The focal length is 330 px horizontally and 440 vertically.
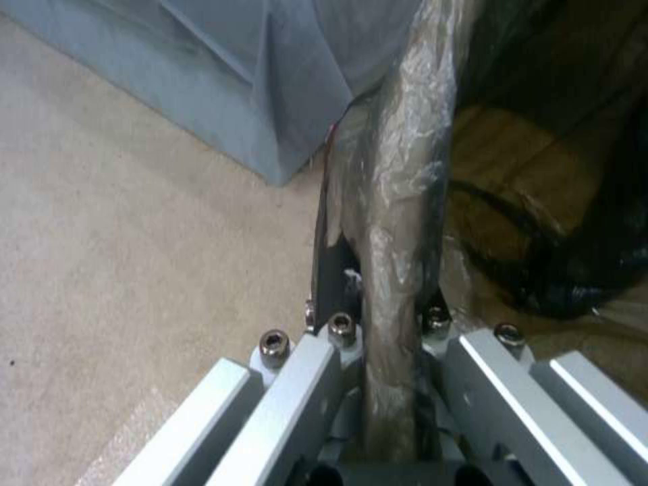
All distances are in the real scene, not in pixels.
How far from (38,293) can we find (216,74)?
381 millimetres

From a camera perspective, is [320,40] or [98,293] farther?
[98,293]

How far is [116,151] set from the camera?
27.45 inches

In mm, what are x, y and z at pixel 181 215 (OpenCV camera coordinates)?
(-258, -46, 601)

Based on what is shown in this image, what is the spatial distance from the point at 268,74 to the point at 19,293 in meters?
0.462

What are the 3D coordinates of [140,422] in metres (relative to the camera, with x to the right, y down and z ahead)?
(-0.230, 0.162, 0.414)

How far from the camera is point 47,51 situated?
93.0 centimetres

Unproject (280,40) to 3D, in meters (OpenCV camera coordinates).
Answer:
(-0.058, -0.209, 0.440)

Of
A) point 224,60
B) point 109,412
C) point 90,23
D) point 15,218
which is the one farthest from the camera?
point 90,23

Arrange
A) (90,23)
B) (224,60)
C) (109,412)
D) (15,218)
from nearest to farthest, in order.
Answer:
(109,412)
(224,60)
(15,218)
(90,23)

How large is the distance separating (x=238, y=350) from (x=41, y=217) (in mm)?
443

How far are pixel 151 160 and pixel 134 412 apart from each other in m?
0.409

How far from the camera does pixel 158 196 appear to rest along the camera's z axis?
0.628 metres

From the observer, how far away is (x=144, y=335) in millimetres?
477

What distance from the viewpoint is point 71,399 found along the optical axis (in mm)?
427

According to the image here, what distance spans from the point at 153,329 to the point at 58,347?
5.07 inches

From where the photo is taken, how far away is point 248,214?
0.601m

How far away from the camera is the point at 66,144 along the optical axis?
71.0cm

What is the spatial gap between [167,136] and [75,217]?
218mm

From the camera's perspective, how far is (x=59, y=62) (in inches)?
35.37

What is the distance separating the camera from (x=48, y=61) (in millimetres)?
902

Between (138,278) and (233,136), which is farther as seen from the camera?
(233,136)

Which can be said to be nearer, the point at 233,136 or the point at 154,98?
the point at 233,136
